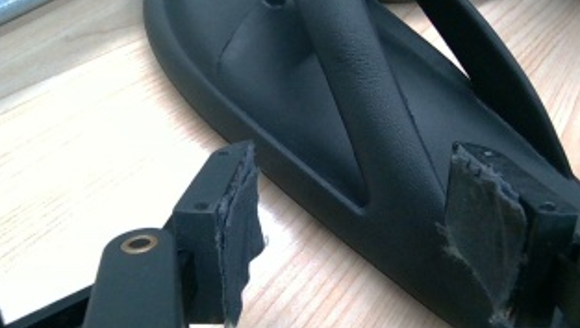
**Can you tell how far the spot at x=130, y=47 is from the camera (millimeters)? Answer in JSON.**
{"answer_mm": 198}

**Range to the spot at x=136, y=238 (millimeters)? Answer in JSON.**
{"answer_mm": 72}

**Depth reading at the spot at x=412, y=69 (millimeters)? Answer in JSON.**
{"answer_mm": 195}

